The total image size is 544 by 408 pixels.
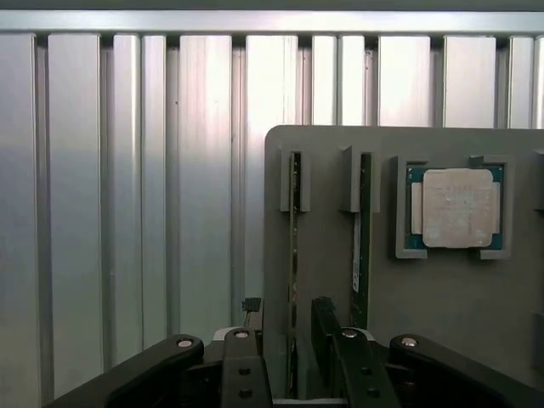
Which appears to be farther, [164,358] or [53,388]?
[53,388]

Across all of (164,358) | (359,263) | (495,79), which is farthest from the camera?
(495,79)

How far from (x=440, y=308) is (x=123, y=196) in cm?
20.1

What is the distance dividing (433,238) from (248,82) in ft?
0.456

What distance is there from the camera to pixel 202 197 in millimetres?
203

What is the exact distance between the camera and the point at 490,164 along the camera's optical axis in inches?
7.27

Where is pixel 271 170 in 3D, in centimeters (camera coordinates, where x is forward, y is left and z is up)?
(19.6, 0.0, 2.2)

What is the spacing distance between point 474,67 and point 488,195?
0.080 metres

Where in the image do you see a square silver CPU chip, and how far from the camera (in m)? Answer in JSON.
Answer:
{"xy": [459, 208], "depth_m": 0.181}

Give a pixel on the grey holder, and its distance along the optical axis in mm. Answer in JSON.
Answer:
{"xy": [331, 256], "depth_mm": 195}

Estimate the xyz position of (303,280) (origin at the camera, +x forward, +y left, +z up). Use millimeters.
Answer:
(196, -19, -42)

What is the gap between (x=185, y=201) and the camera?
0.667 ft

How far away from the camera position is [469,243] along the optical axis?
0.596ft

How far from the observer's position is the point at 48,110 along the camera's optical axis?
204mm

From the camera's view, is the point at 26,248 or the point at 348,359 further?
the point at 26,248

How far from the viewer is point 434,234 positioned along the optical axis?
0.182 metres

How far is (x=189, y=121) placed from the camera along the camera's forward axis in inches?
7.96

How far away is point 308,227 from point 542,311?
146 mm

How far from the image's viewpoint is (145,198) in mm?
204

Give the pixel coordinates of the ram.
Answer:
[293, 246]
